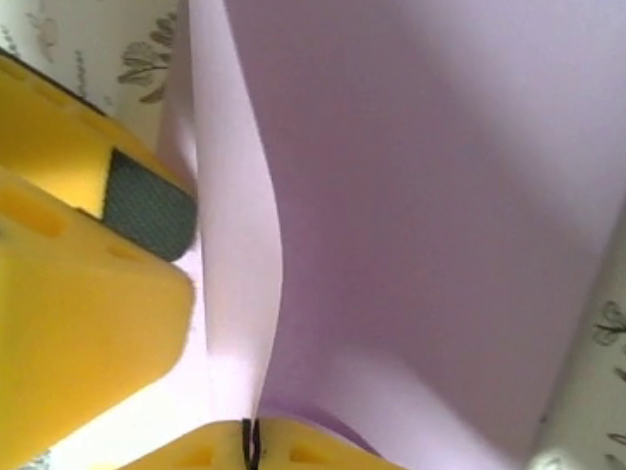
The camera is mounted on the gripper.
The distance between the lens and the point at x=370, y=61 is 0.109 meters.
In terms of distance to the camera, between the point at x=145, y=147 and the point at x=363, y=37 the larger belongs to the point at x=145, y=147.
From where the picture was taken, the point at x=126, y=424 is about 0.175 meters away.
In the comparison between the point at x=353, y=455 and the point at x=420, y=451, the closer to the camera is the point at x=353, y=455.
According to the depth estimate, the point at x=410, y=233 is 0.108 meters from the camera.
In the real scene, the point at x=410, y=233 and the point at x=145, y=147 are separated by 0.072 meters, point to point.
